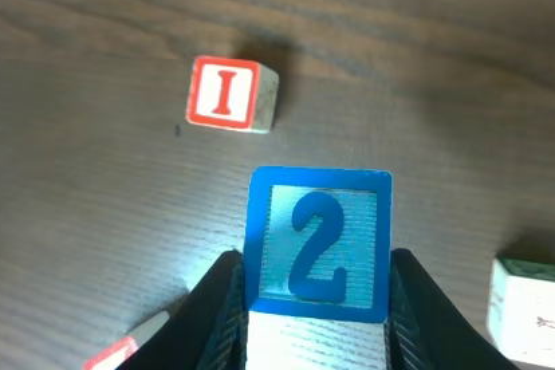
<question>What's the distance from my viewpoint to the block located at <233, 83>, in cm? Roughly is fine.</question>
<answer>It's 19 centimeters away.</answer>
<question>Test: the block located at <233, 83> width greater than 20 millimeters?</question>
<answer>yep</answer>
